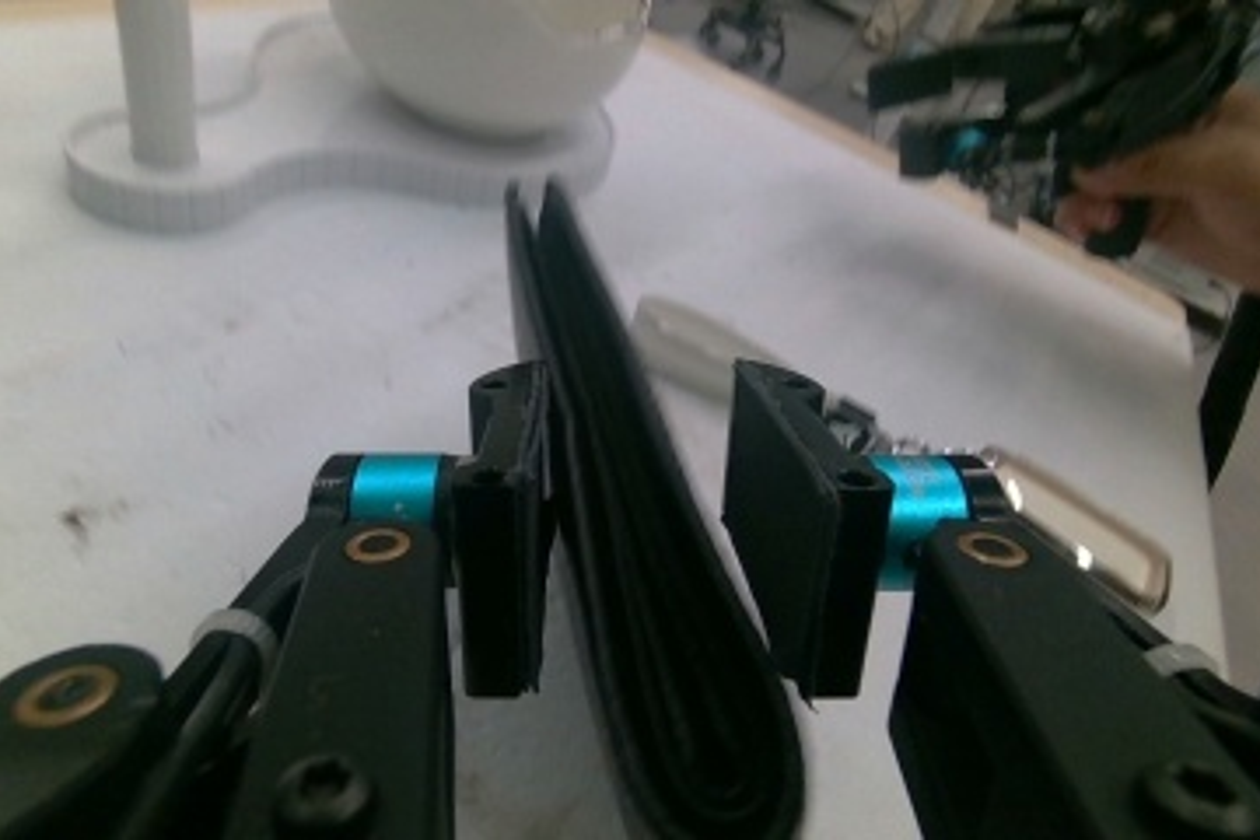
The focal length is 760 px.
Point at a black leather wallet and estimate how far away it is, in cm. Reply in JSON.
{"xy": [687, 687], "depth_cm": 9.1}
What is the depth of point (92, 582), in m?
0.157
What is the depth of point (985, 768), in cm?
6.1
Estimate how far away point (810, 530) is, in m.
0.084
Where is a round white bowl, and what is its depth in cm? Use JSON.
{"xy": [502, 64], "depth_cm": 28.5}
